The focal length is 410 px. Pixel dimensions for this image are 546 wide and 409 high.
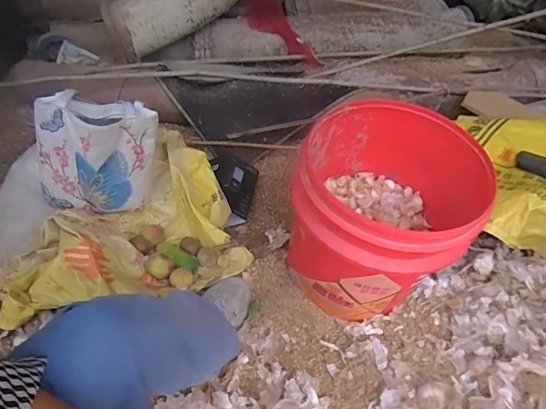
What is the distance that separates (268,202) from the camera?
1.016 meters

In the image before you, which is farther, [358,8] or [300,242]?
[358,8]

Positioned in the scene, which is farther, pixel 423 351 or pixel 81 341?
pixel 423 351

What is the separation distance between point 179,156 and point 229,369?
1.582 ft

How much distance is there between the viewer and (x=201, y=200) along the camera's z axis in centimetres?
93.8

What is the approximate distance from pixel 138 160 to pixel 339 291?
0.483 metres

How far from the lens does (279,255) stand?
929 mm

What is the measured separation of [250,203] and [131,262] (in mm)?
332

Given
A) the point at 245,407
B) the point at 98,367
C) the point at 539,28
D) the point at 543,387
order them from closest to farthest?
the point at 98,367 < the point at 245,407 < the point at 543,387 < the point at 539,28

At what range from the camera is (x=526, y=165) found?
0.886 m

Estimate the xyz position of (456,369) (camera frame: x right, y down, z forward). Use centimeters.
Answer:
(34.5, 31.3, 81.6)

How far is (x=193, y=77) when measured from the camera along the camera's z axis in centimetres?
113.3

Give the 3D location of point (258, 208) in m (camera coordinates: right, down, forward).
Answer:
(-0.036, 0.009, 1.012)

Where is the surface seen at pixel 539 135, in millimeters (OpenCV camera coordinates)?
(566, -148, 935)

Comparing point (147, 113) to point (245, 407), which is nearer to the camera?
point (245, 407)

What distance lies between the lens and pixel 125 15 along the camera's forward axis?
1115 mm

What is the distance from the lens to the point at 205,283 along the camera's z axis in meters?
0.838

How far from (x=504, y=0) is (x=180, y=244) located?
1489 mm

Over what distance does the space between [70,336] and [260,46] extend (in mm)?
1258

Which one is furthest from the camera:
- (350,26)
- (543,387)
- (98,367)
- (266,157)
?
(350,26)

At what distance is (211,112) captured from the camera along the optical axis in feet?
4.026

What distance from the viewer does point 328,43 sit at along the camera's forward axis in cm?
140.3

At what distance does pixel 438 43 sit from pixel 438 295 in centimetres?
96.8
